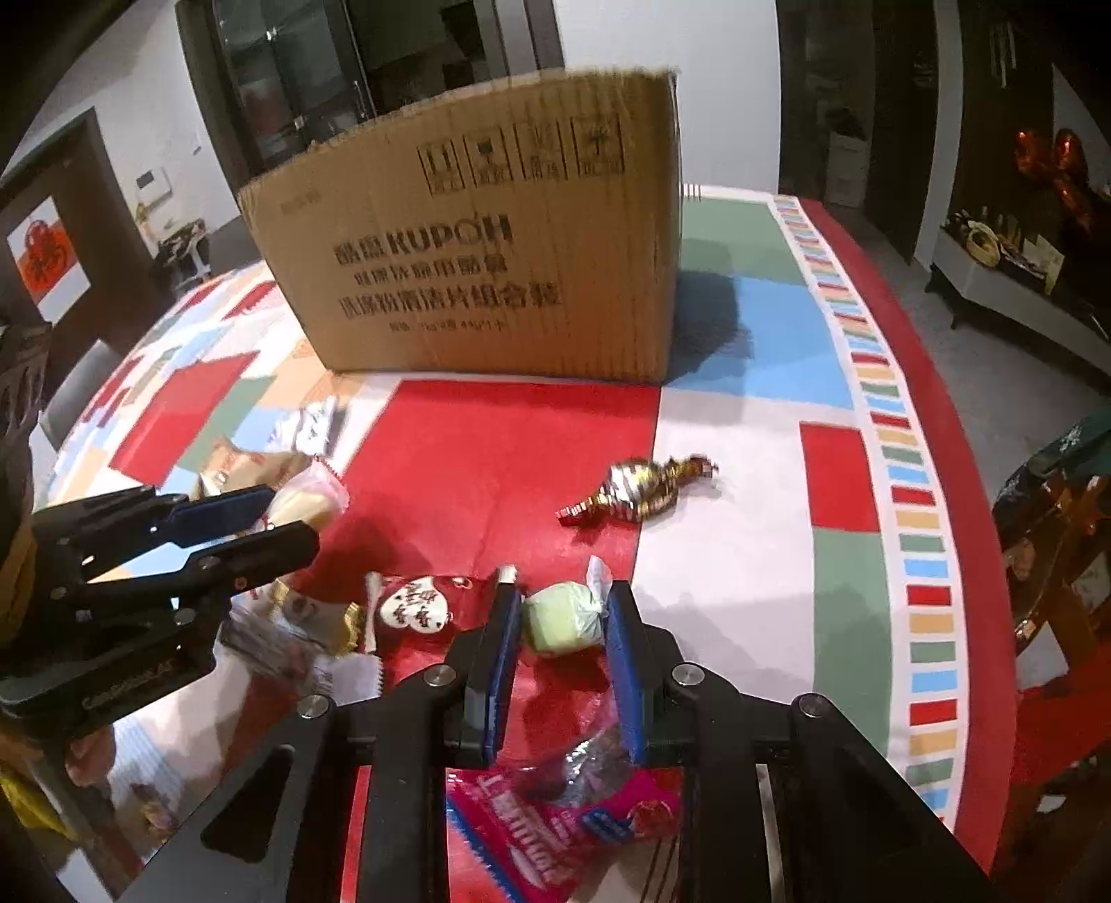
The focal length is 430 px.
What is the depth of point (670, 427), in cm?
19.7
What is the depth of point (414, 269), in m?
0.18
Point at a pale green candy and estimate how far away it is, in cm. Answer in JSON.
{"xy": [561, 617], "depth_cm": 12.0}
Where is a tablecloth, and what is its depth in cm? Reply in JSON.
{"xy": [844, 612], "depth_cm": 13.2}
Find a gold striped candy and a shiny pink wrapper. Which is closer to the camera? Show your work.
Gold striped candy: at (636, 490), depth ~ 16.1 cm
Shiny pink wrapper: at (549, 827), depth ~ 9.1 cm
Depths: 9.1 < 16.1
Closer to the camera: shiny pink wrapper
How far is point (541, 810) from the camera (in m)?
0.09
